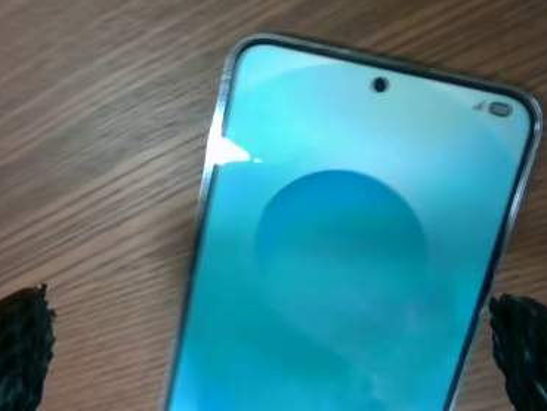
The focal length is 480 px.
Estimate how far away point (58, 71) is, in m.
0.132
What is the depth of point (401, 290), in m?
0.114
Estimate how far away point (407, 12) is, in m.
0.115
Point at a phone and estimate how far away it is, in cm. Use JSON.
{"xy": [373, 150], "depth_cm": 11.2}
